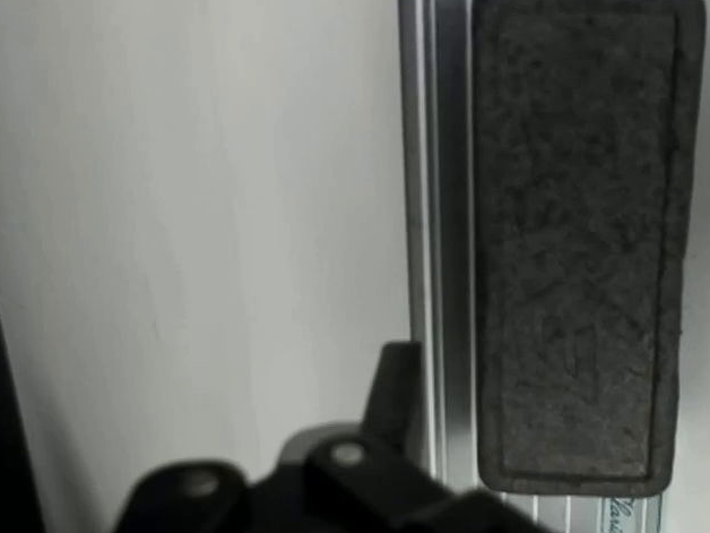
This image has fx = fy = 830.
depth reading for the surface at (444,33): 8.0 inches.
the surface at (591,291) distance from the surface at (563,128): 1.6 inches.
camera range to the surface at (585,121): 7.4 inches.
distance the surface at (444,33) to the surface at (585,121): 1.6 inches.
